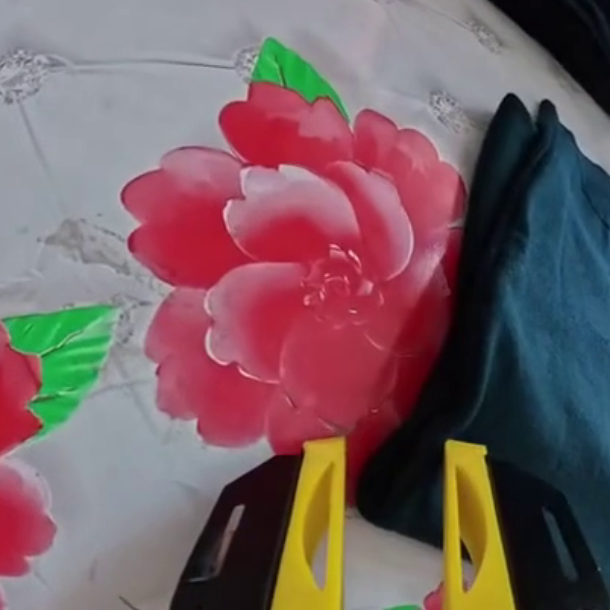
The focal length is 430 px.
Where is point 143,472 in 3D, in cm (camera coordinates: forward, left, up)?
(12.9, 5.5, -5.0)

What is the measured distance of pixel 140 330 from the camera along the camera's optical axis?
143mm

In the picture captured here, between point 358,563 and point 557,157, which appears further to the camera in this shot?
point 557,157

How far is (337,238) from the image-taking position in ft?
0.597

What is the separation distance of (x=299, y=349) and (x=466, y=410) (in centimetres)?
6.9

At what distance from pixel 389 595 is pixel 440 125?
0.797ft

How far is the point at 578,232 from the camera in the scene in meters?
0.244

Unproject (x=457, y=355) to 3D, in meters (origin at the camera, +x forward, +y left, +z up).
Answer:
(0.174, -0.065, -0.020)

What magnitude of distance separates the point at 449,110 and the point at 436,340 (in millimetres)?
146

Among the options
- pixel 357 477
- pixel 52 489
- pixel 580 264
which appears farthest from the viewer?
pixel 580 264

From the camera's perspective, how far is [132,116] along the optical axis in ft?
0.533

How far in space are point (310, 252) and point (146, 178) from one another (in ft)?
0.227

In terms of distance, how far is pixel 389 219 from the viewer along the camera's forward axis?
19.6 centimetres

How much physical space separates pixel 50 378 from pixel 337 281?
0.364 ft

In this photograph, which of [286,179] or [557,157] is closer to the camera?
[286,179]

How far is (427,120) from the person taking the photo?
0.746 ft

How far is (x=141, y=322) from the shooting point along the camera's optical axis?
14.4cm

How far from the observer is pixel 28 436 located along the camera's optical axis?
119 mm

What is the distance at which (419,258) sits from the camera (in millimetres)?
198

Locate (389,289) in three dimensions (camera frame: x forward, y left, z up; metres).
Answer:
(0.186, -0.036, 0.008)

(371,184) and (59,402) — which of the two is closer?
(59,402)

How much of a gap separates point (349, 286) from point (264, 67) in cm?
11.2

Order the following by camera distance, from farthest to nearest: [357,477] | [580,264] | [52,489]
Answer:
[580,264] > [357,477] > [52,489]
